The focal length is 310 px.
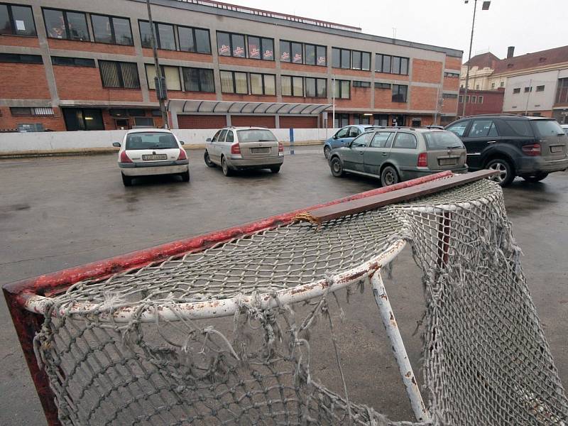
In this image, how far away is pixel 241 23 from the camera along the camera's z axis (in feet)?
96.1

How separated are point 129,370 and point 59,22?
31.8 metres

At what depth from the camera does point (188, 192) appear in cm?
827

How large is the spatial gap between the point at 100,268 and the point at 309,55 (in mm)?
36151

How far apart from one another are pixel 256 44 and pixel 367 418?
112 ft

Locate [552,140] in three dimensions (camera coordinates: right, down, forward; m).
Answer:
(6.59, -1.78, 7.62)

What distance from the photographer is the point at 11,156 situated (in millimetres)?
17703

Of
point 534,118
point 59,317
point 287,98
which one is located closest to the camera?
point 59,317

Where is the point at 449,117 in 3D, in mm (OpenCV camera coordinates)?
(22774, -13175, 42875)

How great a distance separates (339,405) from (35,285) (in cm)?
115

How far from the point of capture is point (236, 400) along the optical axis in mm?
1157

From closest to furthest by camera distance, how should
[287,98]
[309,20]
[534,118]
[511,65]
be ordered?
[534,118], [287,98], [309,20], [511,65]

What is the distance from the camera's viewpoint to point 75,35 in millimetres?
24062

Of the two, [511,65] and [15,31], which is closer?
[15,31]

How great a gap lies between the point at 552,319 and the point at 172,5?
32.3 metres

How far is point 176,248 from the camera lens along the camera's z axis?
4.82 ft

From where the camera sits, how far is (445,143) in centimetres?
746

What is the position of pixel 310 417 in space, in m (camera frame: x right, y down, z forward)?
(0.09, 0.70, 1.07)

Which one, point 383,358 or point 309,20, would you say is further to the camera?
point 309,20

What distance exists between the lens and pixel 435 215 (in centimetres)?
171

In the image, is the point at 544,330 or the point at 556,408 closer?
the point at 556,408

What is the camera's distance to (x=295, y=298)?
3.06 feet

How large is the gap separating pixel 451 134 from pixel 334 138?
7634 millimetres
